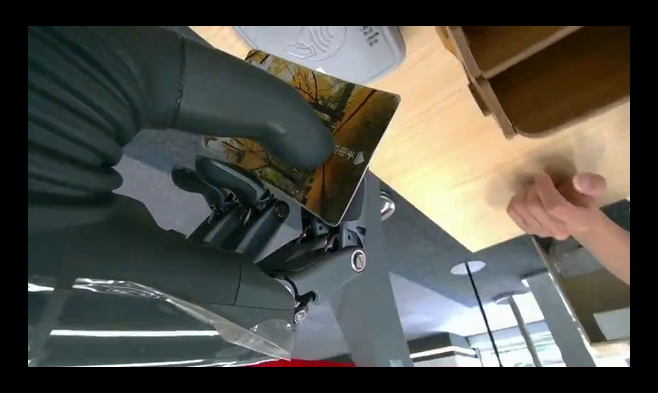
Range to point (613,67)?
That's 11.7 cm.
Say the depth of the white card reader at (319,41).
The depth is 19.9 cm.
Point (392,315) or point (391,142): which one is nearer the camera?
Should be point (391,142).
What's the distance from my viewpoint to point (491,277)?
About 281.1 cm from the camera.
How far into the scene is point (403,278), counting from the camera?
266.2 cm.
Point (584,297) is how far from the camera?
The depth is 203.8 cm.
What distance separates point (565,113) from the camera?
It's roughly 12.3 cm from the lens.
